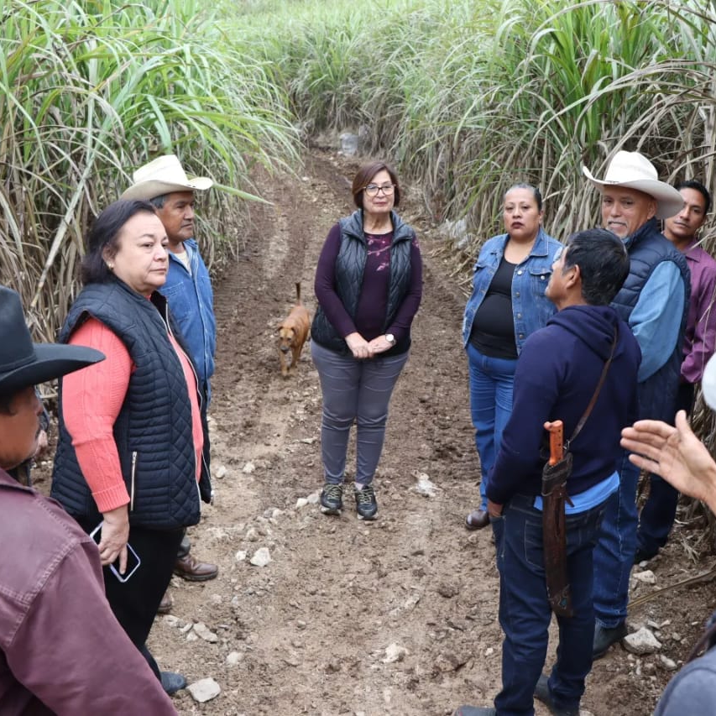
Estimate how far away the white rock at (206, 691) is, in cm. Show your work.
Edge pixels: (191, 696), (218, 683)
Physical span ≈ 11.3 cm
Span in pixels = √((218 − 191)² + (696 − 683)²) = 30 px
Focal length ≈ 820 px
Depth = focal length × physical span ÷ span in pixels = 820 × 11.3 ÷ 30 = 308.9 cm
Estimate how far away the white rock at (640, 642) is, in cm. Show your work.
Edge pixels: (623, 644), (661, 644)
Physical span ≈ 15.5 cm
Span in pixels = 661 − 623 = 38 px
Depth = focal length × physical span ÷ span in pixels = 820 × 15.5 ÷ 38 = 334.5 cm
